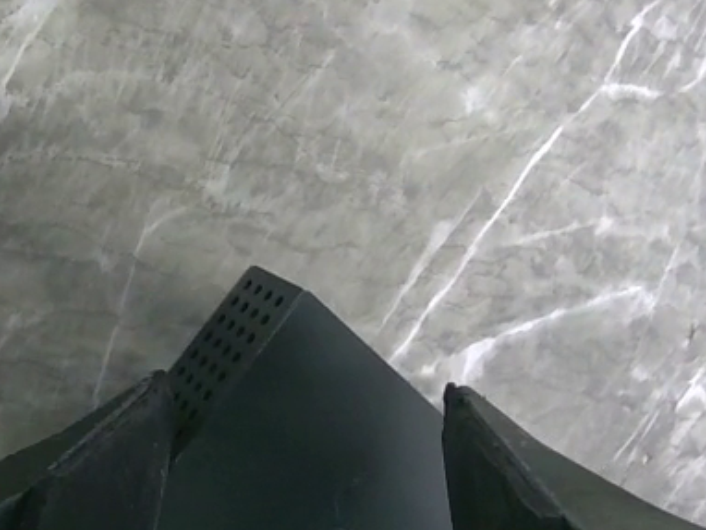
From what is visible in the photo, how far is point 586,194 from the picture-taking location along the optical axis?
0.236 meters

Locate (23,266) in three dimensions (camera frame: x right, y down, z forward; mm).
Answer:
(-66, 0, 143)

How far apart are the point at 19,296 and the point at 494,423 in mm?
96

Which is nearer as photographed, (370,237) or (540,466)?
(540,466)

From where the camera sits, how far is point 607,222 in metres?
0.245

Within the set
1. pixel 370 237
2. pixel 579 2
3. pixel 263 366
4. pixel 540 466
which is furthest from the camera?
pixel 579 2

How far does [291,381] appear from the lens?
0.490 feet

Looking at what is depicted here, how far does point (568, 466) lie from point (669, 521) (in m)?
0.019

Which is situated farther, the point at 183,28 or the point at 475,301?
the point at 475,301

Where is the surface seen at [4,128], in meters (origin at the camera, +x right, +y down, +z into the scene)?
(-0.066, -0.026, 0.136)

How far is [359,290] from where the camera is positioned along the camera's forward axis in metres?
0.193

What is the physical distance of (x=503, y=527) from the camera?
0.097m

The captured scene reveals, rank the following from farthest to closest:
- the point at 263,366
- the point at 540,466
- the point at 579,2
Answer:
the point at 579,2, the point at 263,366, the point at 540,466

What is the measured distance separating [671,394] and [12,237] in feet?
0.843

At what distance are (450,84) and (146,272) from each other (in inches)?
3.69

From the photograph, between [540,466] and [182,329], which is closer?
[540,466]

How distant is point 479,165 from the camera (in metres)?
0.207

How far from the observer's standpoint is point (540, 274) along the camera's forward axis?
0.762 feet

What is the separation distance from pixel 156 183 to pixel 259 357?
44 millimetres

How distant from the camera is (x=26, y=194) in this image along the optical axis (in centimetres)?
14.1

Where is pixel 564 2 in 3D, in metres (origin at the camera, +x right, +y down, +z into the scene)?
(0.060, -0.075, 0.212)

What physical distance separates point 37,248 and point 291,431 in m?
0.064

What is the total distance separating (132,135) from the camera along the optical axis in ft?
0.493
